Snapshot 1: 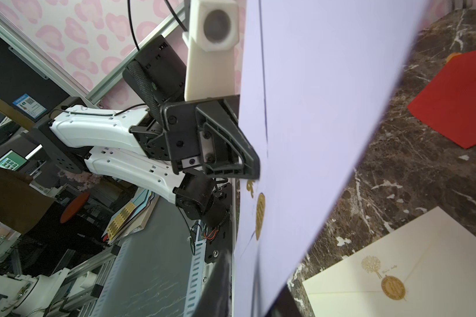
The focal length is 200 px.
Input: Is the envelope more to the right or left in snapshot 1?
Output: right
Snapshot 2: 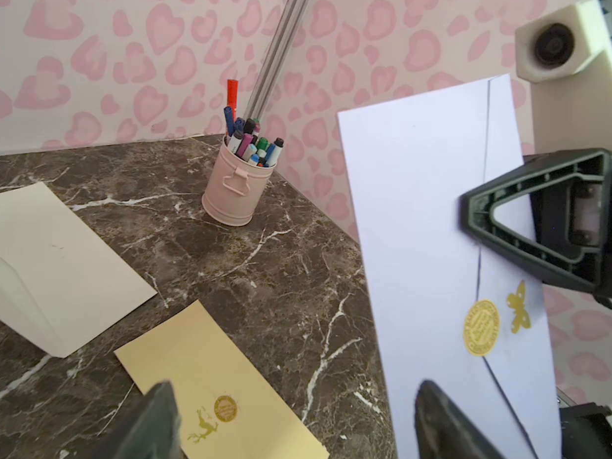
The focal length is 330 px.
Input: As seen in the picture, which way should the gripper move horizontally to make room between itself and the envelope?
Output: right
